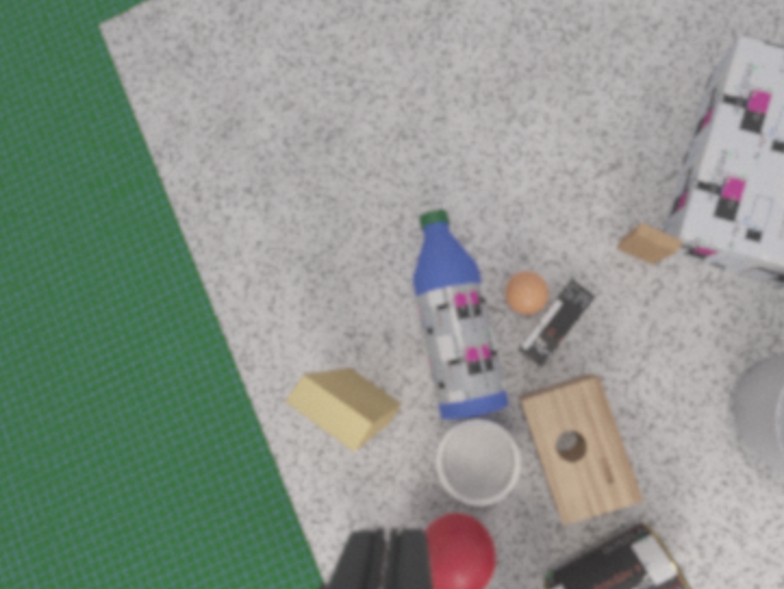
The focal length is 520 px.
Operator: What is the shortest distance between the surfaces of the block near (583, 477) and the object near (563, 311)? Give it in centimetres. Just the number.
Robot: 2.1
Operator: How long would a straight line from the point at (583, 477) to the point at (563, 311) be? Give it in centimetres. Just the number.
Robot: 15.2
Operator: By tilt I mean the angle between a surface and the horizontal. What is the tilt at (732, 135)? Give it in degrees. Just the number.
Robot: 0
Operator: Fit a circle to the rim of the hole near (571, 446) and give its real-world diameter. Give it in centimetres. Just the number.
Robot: 2.8
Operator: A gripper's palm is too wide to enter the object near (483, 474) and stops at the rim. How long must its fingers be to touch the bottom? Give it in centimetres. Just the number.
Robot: 2.7
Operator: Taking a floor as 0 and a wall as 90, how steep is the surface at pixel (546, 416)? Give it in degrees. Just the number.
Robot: 0
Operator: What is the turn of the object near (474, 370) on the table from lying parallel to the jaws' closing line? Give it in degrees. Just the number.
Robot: 80
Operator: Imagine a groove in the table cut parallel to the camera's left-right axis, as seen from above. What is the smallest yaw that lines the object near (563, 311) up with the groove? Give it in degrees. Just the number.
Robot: 52
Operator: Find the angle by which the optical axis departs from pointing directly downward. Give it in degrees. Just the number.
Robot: 12
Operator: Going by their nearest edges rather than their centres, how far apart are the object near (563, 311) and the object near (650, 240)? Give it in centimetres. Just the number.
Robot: 5.5
